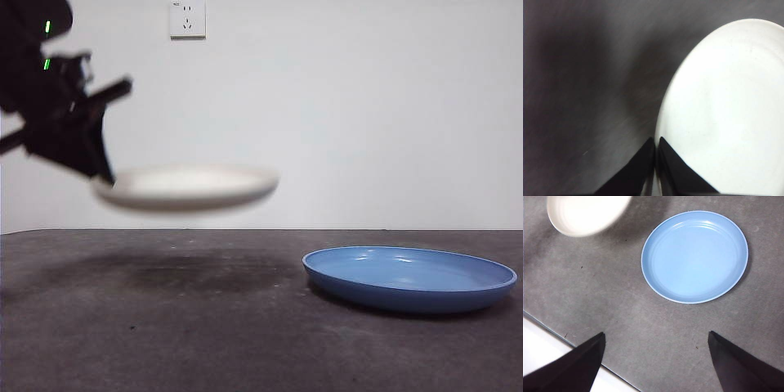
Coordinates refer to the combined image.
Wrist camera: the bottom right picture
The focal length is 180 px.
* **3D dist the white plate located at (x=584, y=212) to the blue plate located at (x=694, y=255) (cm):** 28
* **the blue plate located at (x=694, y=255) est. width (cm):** 20
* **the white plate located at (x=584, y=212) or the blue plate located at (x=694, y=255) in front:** blue plate
